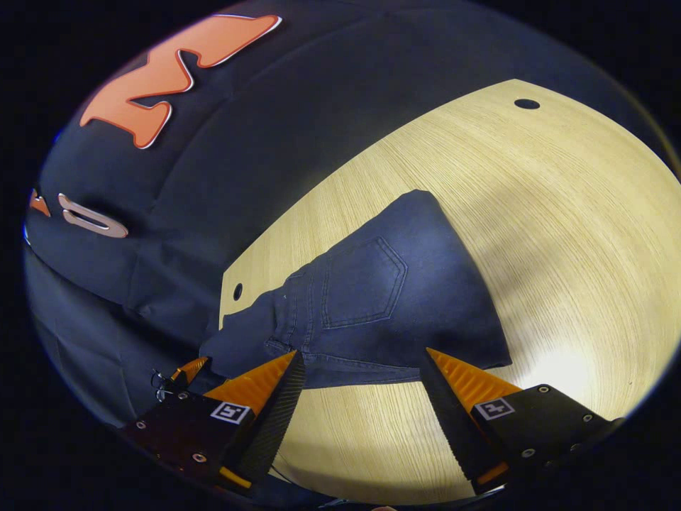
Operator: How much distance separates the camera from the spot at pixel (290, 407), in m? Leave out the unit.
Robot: 0.098
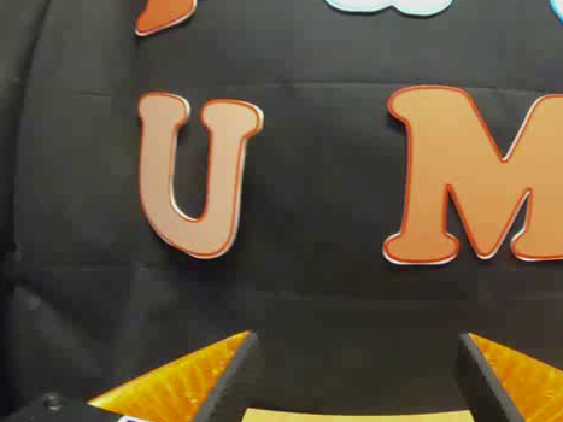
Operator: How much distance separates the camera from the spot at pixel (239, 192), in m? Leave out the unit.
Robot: 0.634
